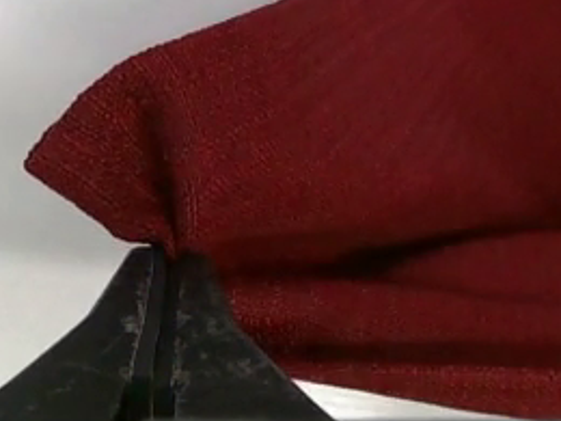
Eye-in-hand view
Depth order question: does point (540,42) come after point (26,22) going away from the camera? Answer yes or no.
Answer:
yes
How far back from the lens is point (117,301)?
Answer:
approx. 11.4 centimeters
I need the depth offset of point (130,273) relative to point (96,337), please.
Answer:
approx. 2.7 centimeters
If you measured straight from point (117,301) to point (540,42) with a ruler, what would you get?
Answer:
approx. 29.3 centimeters
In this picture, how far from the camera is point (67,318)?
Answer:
approx. 33.7 centimeters
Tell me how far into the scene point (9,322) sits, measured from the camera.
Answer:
approx. 32.9 centimeters
